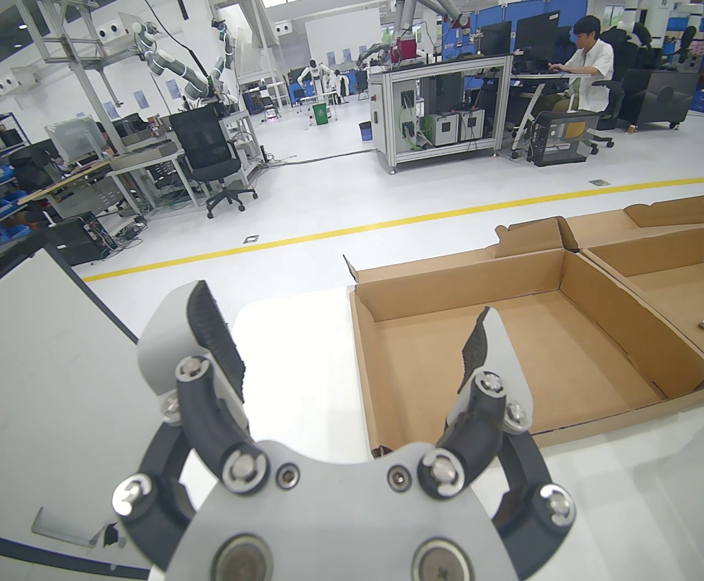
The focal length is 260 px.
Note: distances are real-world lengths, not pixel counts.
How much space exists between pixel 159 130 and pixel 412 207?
338.5 cm

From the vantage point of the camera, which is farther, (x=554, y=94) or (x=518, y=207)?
(x=554, y=94)

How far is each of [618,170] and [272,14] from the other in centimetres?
675.9

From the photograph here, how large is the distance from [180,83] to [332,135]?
2376 millimetres

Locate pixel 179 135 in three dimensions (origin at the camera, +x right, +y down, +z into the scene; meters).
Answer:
(-1.691, -1.647, 2.615)

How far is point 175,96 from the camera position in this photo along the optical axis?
337.1cm

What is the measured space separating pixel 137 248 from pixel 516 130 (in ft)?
14.397

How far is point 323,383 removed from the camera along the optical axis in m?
0.352

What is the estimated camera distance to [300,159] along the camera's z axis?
3.935 metres

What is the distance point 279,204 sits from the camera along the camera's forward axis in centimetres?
281.8

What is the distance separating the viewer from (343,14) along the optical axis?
4772 mm

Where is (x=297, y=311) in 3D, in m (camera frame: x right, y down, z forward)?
(-0.079, 0.030, 0.466)

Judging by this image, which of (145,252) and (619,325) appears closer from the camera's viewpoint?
(619,325)

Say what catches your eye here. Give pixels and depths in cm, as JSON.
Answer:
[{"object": "open cardboard box", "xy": [550, 351], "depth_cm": 31.4}]

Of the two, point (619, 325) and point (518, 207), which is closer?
point (619, 325)

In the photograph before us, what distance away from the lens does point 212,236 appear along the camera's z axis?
8.296 feet

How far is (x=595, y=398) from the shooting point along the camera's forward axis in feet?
0.859

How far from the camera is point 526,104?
8.901 ft
